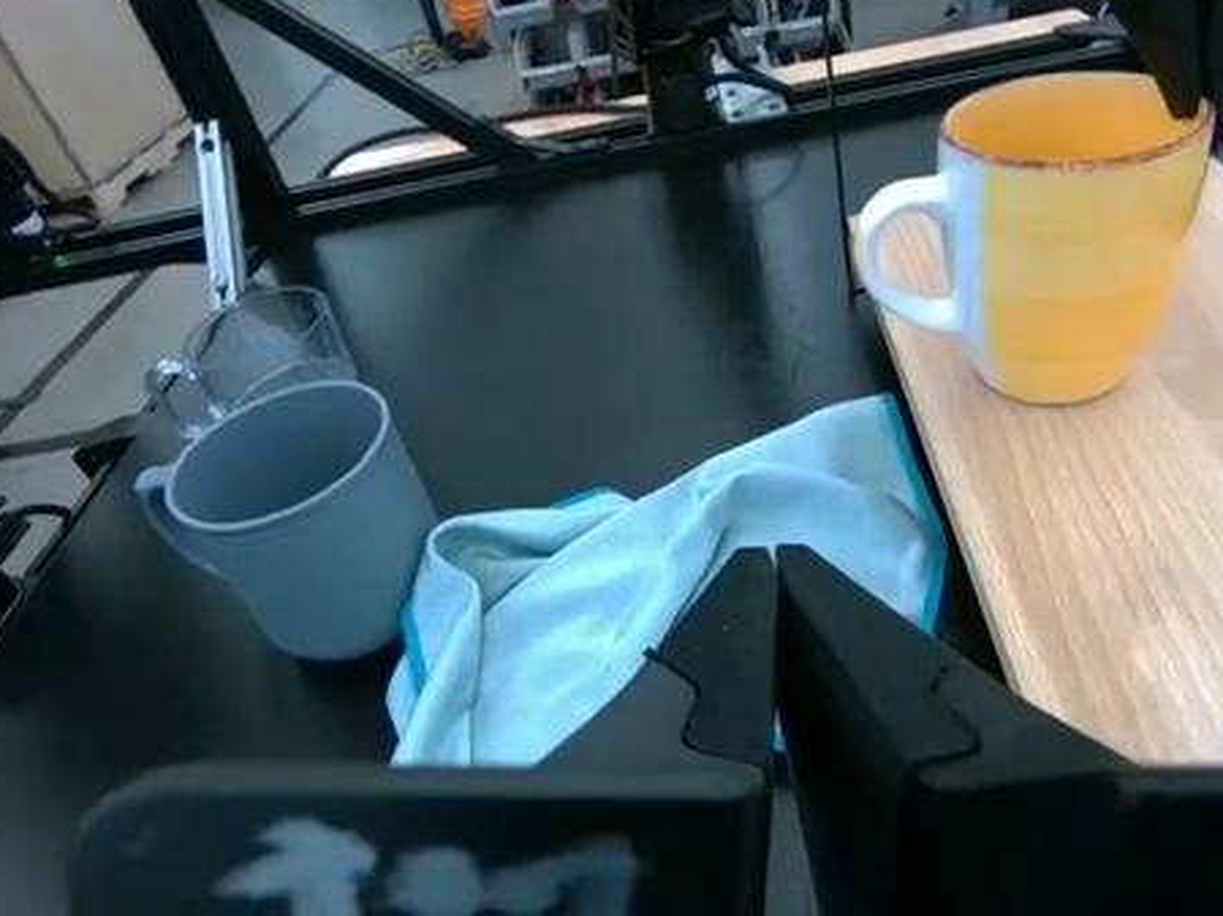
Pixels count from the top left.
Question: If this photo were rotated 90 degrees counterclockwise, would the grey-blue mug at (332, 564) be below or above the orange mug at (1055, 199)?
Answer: below

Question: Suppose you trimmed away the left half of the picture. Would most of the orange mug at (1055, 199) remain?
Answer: yes

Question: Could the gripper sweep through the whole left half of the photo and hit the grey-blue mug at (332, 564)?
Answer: yes

